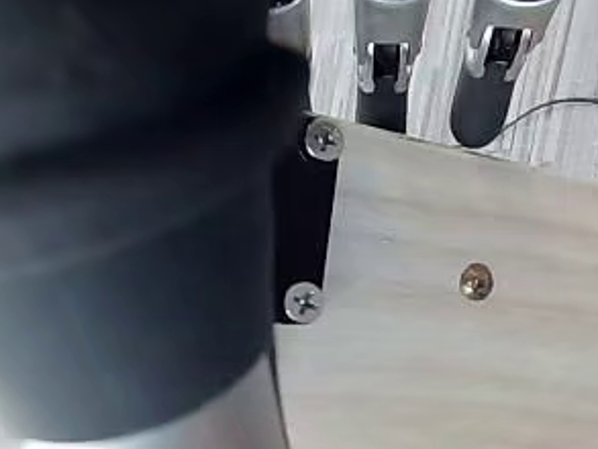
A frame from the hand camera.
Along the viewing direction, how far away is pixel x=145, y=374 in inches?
2.3
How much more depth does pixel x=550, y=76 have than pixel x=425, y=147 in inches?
41.8
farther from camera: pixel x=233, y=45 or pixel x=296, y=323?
pixel x=296, y=323
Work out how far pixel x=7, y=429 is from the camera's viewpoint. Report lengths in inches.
2.4
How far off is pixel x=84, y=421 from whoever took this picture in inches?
2.3
